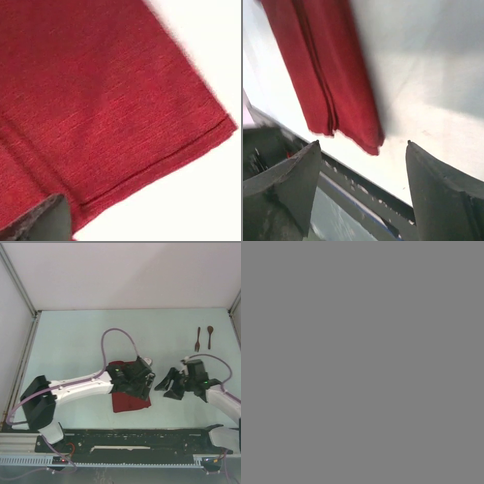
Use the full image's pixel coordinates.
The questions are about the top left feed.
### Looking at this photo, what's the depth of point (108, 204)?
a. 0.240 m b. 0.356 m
a

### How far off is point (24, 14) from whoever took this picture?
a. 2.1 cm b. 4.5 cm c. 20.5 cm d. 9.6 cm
c

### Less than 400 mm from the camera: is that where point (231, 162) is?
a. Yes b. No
a

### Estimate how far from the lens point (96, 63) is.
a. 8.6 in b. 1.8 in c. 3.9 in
a

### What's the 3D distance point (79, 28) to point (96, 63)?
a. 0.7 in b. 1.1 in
a

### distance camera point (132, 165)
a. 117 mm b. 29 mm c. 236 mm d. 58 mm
c

